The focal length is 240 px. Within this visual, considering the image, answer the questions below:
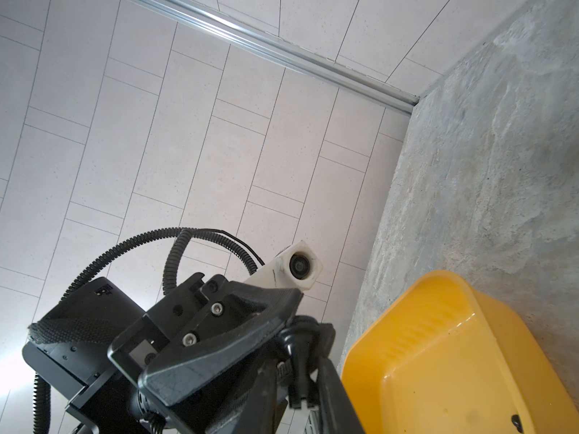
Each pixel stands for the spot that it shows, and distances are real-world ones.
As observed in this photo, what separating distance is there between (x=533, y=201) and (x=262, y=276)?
255 millimetres

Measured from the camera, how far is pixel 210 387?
0.116 meters

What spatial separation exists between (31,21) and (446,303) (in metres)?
0.895

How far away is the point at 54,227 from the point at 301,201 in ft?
1.808

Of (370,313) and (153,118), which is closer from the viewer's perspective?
(370,313)

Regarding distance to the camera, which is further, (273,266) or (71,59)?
(71,59)

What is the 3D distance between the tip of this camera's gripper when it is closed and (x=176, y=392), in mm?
60

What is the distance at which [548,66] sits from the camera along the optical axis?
25.4 cm

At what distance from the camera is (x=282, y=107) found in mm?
586

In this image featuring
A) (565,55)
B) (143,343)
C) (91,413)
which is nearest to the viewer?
(143,343)

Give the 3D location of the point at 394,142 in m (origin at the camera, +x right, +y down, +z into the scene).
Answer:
(0.257, -0.166, 0.598)

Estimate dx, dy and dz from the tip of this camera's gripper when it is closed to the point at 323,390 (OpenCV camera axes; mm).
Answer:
(9, -7, -19)

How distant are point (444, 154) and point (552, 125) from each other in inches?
5.84

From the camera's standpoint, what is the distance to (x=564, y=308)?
17.0 cm

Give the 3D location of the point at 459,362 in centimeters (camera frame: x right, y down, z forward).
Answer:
(17.1, 13.7, 23.1)

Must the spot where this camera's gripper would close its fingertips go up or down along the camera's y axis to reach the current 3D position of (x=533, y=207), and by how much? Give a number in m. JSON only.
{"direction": "up", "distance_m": 0.065}

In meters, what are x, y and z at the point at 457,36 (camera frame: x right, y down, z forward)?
(0.275, -0.275, 0.412)

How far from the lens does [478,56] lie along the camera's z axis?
1.228ft

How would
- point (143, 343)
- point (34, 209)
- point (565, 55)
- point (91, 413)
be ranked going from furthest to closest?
point (34, 209) → point (565, 55) → point (91, 413) → point (143, 343)

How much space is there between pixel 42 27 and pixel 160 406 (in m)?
0.782

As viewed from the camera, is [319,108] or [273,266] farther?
[319,108]

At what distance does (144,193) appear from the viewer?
1.853 ft

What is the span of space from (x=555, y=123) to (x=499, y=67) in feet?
0.466

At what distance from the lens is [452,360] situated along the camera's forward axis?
238 millimetres

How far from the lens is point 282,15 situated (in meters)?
0.500

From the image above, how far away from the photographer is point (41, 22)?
1.828ft

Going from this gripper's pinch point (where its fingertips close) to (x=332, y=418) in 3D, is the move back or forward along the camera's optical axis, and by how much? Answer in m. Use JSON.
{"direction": "back", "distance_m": 0.030}
